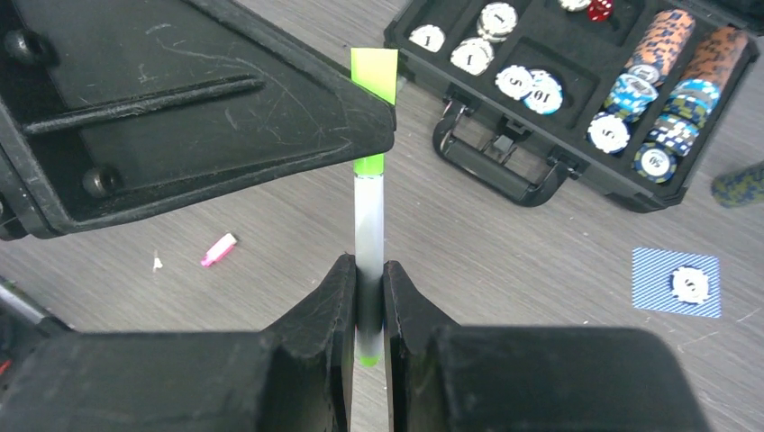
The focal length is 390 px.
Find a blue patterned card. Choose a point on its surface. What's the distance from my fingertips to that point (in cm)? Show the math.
Where the fingertips would meet: pixel (369, 268), depth: about 14.9 cm
Blue patterned card: pixel (675, 276), depth: about 39.8 cm
Ahead = object depth - fingertip depth = 39.8 - 14.9 = 24.9 cm
Right of the fingertips: about 31.0 cm
Down from the fingertips: about 4.0 cm
Distance = sqrt(ahead^2 + right^2 + down^2) = sqrt(24.9^2 + 31.0^2 + 4.0^2) = 40.0 cm
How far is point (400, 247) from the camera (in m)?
0.408
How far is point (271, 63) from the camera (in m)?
0.092
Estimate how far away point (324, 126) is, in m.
0.100
